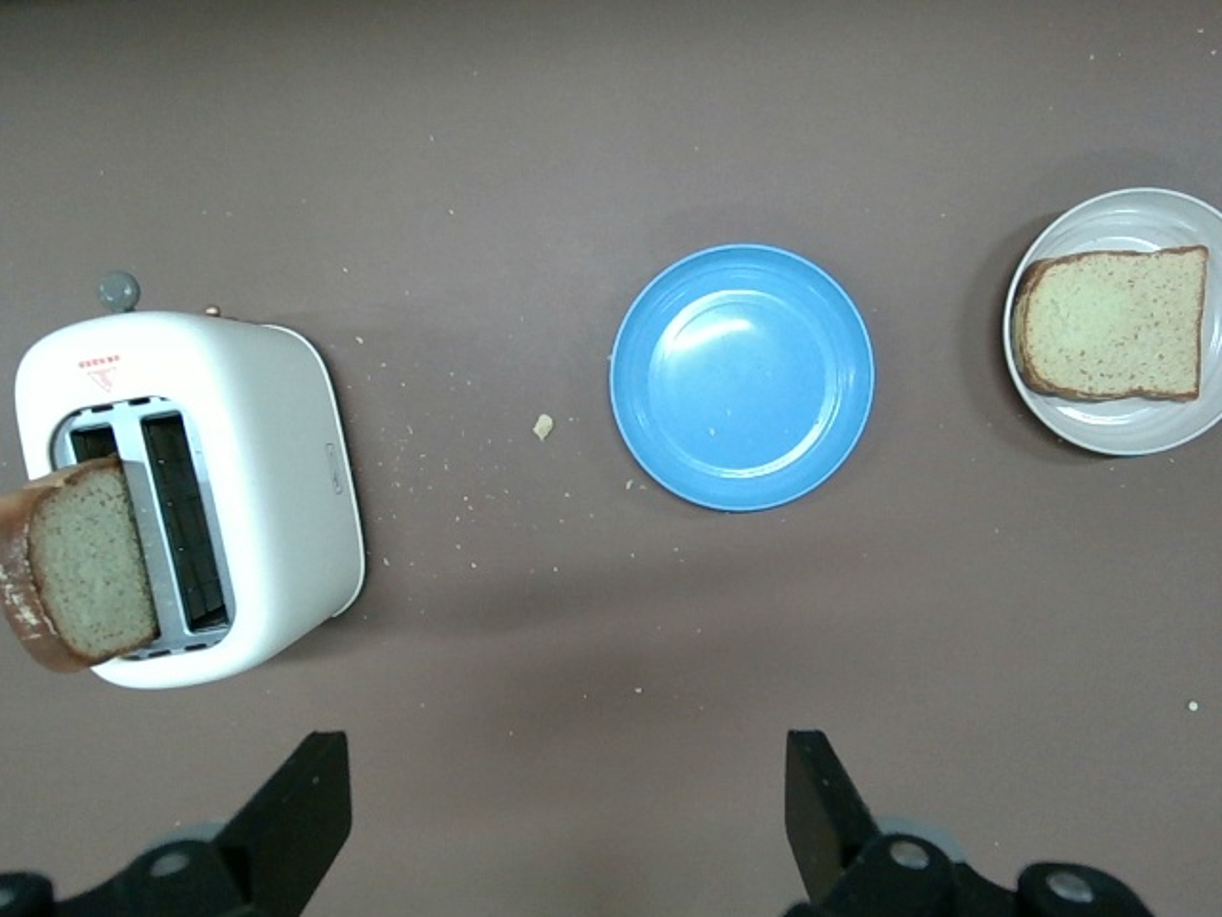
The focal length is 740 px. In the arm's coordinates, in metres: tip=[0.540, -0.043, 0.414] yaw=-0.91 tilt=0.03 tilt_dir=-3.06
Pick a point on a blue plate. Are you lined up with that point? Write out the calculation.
Blue plate: pixel (739, 358)
Spot straight below the gripper: (614, 484)
Offset right in the picture ≈ 0.098 m
Offset up in the picture ≈ 0.096 m
Picture right, in the arm's axes = (cos(yaw), sin(yaw)) = (cos(-0.91), sin(-0.91)) = (0.614, -0.790)
Picture up, in the arm's axes = (-sin(yaw), cos(yaw)) = (0.790, 0.614)
Move = offset right × picture right + offset up × picture up = 0.098 × (0.614, -0.790) + 0.096 × (0.790, 0.614) = (0.136, -0.018) m
Goal = tip + move = (0.540, -0.043) + (0.136, -0.018) = (0.676, -0.061) m
Length of the move = √(0.136² + (-0.018)²) = 0.137 m
Lined up (within 0.02 m)? 0.137 ≥ 0.02, so no
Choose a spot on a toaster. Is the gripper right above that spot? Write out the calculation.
Toaster: pixel (218, 411)
Spot straight below the gripper: (614, 484)
Offset right in the picture ≈ -0.223 m
Offset up in the picture ≈ 0.067 m
Picture right, in the arm's axes = (cos(yaw), sin(yaw)) = (cos(-0.91), sin(-0.91)) = (0.614, -0.790)
Picture up, in the arm's axes = (-sin(yaw), cos(yaw)) = (0.790, 0.614)
Move = offset right × picture right + offset up × picture up = -0.223 × (0.614, -0.790) + 0.067 × (0.790, 0.614) = (-0.084, 0.217) m
Goal = tip + move = (0.540, -0.043) + (-0.084, 0.217) = (0.456, 0.174) m
Length of the move = √((-0.084)² + 0.217²) = 0.233 m
Lined up (within 0.02 m)? 0.233 ≥ 0.02, so no
